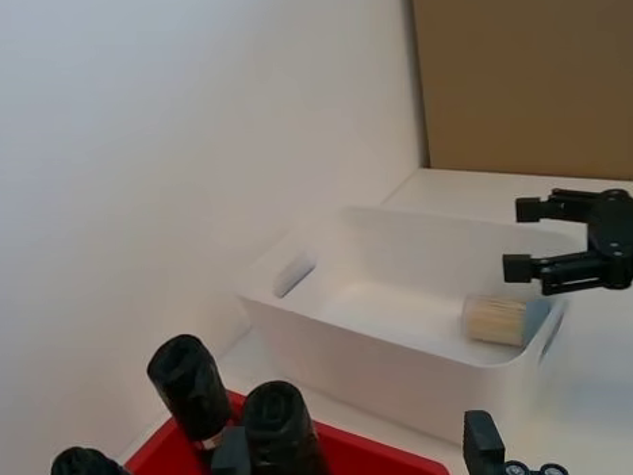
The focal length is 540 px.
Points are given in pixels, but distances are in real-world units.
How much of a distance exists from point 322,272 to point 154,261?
0.663 ft

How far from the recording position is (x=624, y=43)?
0.719 meters

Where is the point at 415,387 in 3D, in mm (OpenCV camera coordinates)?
(82, 124, 431)

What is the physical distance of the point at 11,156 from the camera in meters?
0.421

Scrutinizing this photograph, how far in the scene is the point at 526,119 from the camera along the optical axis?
842mm

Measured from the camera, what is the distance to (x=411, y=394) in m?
0.441

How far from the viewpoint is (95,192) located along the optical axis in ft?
1.578

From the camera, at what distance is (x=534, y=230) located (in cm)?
51.0

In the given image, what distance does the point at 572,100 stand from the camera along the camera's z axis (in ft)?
2.591

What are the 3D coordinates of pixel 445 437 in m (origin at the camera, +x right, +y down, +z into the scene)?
(0.112, 0.174, 0.451)

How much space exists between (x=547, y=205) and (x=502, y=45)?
1.672 ft

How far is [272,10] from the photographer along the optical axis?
64.1 centimetres

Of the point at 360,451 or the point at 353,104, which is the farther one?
the point at 353,104

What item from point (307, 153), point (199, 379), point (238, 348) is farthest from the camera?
point (307, 153)

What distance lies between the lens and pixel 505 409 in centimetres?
39.9

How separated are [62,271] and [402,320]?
0.357 m

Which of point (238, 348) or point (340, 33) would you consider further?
point (340, 33)

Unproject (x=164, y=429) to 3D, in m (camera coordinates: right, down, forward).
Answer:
(-0.130, 0.165, 0.452)

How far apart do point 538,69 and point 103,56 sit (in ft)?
2.031

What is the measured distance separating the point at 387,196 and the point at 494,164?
0.624 ft

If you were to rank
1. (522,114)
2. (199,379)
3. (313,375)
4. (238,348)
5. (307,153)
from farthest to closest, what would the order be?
(522,114) → (307,153) → (238,348) → (313,375) → (199,379)

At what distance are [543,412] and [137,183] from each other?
1.420 feet

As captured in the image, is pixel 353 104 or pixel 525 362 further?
pixel 353 104
